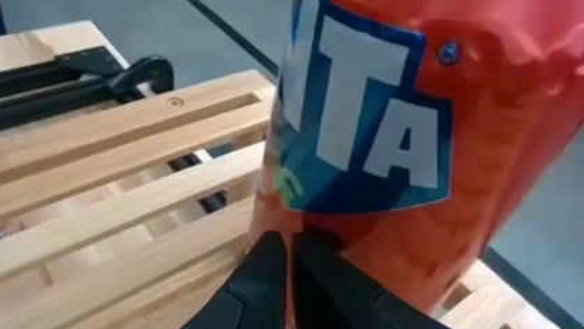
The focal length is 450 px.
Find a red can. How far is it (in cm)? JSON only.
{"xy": [467, 32], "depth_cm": 7.3}
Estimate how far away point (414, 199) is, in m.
0.09
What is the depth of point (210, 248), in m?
0.17
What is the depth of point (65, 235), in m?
0.17
